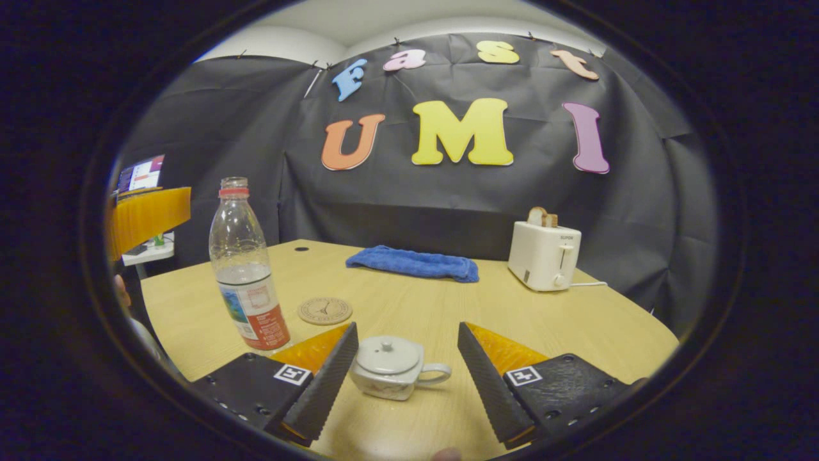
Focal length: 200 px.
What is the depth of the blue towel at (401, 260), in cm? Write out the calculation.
True size ≈ 35.4 cm
Opposite edges: (354, 254), (477, 271)
Size in pixels = sqrt((477 - 354)^2 + (271 - 254)^2) = 124 px
Distance from the camera = focal length * true size / size in pixels = 200 * 35.4 / 124 = 57.1 cm
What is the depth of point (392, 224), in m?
0.727
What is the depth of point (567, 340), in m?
0.193
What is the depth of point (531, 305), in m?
0.331
